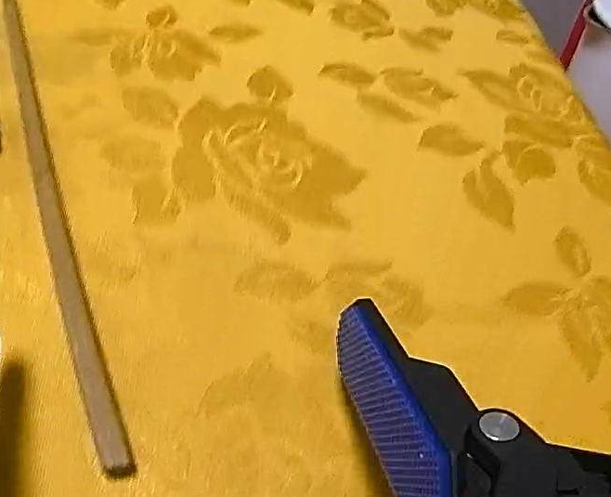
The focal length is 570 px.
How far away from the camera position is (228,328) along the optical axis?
0.141 meters

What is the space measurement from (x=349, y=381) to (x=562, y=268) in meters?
0.096

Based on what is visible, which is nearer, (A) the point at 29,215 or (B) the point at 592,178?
(A) the point at 29,215

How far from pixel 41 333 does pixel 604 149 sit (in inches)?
9.13

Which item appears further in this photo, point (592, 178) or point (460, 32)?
point (460, 32)

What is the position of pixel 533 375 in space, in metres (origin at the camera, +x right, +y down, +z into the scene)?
(0.065, 0.036, 0.149)

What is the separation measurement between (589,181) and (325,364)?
14.2 cm

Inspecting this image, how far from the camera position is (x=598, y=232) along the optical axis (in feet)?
0.631

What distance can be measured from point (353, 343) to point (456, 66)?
17.4 cm

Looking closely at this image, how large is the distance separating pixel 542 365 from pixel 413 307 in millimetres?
43

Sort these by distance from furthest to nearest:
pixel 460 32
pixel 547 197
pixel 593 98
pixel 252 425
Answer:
pixel 593 98 → pixel 460 32 → pixel 547 197 → pixel 252 425

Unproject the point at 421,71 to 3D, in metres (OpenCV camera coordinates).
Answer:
(0.053, -0.074, 0.238)

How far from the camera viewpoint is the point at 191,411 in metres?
0.125

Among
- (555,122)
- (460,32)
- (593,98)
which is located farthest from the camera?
(593,98)

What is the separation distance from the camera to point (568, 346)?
0.518ft

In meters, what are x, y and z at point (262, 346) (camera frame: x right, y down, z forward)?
(-0.010, 0.024, 0.140)

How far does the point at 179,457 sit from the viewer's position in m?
0.117

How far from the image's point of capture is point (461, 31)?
0.275m

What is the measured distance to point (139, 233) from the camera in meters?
0.154

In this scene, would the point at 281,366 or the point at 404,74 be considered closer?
the point at 281,366

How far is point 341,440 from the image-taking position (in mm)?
128

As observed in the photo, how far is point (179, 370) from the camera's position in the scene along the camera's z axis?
0.131 metres
